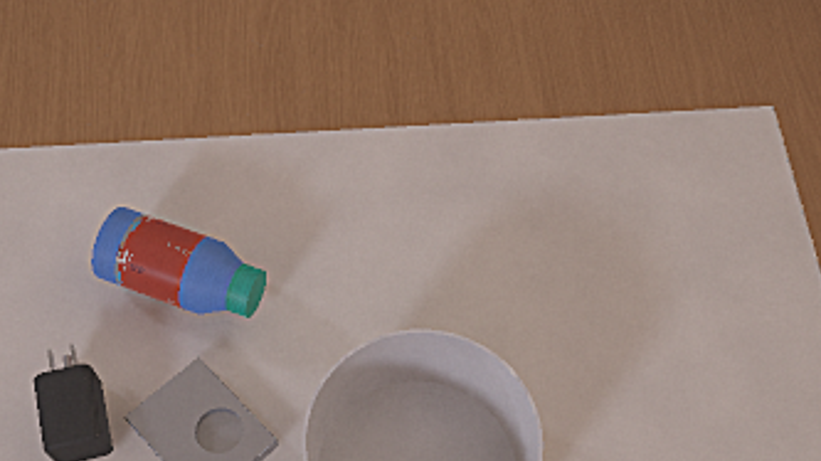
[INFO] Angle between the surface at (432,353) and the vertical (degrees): 1
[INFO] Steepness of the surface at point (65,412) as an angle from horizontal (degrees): 0
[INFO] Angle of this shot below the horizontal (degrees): 60
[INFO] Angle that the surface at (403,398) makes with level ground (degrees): 1
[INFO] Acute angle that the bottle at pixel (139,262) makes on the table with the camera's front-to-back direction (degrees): 73
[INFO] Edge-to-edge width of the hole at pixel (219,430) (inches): 1.1
